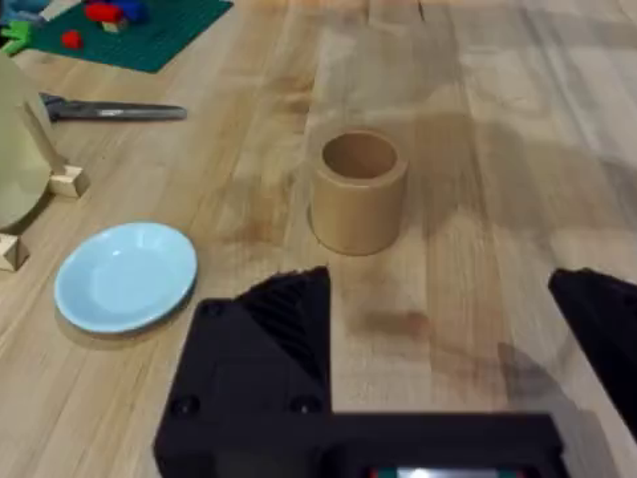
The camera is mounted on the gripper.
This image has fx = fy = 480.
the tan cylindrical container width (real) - 5.4cm
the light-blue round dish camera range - 28.5cm
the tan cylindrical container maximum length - 7.8cm
